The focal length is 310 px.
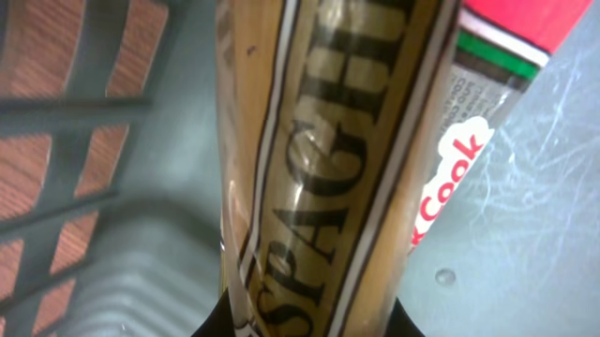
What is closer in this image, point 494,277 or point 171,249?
point 494,277

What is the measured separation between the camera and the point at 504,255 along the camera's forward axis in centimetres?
10.2

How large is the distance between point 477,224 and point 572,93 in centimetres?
4.6

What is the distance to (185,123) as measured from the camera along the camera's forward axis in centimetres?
10.9

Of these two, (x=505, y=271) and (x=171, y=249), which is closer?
(x=505, y=271)

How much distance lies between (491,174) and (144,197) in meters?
0.126

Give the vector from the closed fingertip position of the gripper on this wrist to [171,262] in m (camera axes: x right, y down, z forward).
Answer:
(-0.057, 0.008, 0.039)

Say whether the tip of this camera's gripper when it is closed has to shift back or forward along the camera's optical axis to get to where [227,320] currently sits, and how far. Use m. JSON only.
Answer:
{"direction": "back", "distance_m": 0.032}

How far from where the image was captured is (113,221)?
12.5 centimetres

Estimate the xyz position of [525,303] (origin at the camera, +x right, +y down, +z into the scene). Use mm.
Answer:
(79, 47, 106)

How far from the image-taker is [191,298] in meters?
0.138

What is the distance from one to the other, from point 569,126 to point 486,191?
0.029m

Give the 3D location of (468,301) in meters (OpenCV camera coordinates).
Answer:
(0.061, 0.048, 0.110)

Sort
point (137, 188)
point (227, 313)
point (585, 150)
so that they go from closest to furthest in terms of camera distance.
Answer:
point (227, 313)
point (585, 150)
point (137, 188)

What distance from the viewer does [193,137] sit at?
0.111m

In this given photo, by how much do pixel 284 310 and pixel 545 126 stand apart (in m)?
0.090

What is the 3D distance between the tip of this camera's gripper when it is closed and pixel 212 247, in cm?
4.9

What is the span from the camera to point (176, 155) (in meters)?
0.114

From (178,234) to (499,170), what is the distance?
0.401 feet

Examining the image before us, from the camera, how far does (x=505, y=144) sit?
92 mm

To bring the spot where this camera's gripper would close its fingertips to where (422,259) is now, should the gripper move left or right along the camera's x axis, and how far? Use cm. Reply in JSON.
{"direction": "right", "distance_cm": 4.4}

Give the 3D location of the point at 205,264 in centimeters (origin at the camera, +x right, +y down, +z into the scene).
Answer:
(-4.1, 4.1, 13.1)

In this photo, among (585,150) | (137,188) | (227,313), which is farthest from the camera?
(137,188)

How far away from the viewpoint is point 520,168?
0.093 m

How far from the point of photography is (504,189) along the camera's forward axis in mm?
96

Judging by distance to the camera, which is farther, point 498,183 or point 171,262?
point 171,262

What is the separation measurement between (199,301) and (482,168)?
0.419 ft
